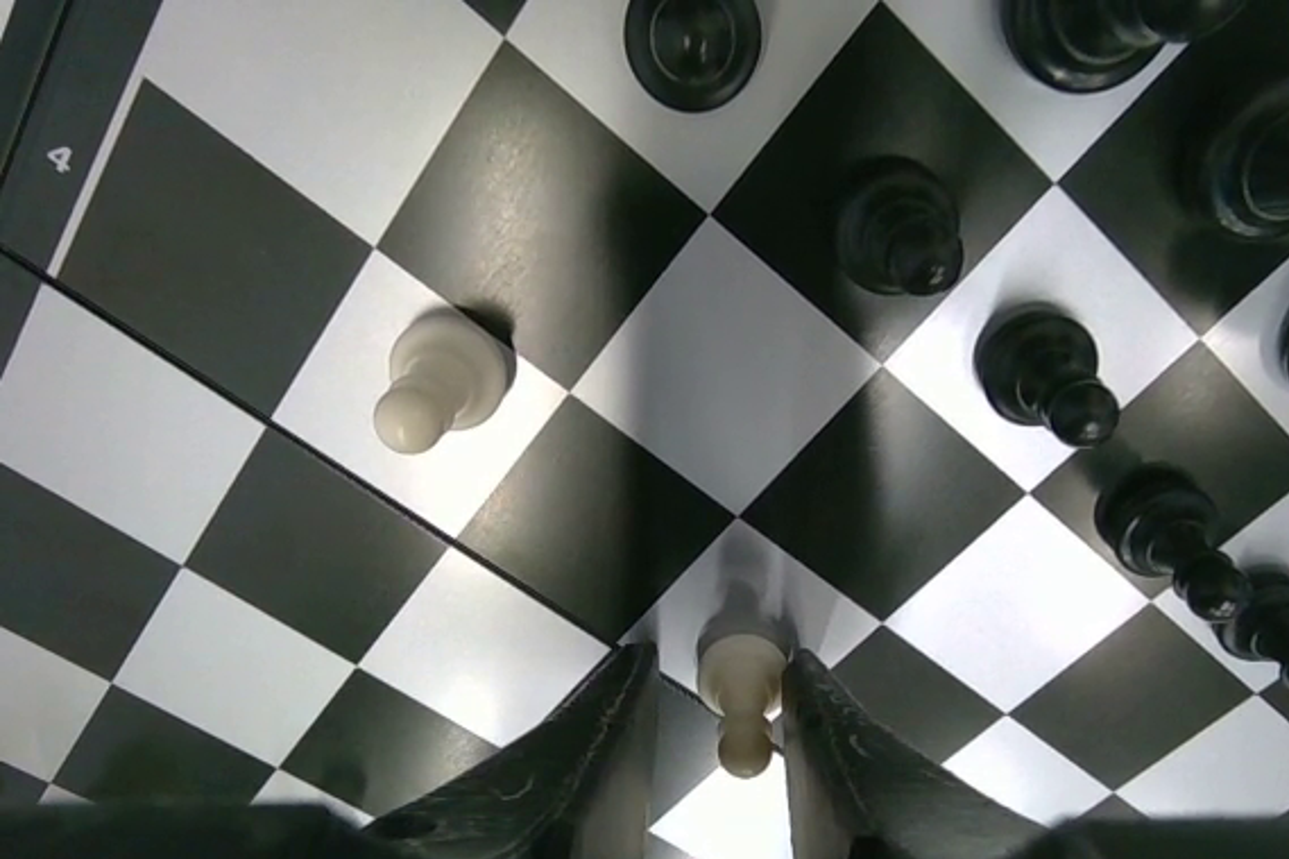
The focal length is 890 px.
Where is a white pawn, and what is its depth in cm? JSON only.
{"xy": [449, 368], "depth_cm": 11.4}
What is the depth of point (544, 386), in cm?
12.6
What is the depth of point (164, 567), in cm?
14.2
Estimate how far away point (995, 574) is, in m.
0.143
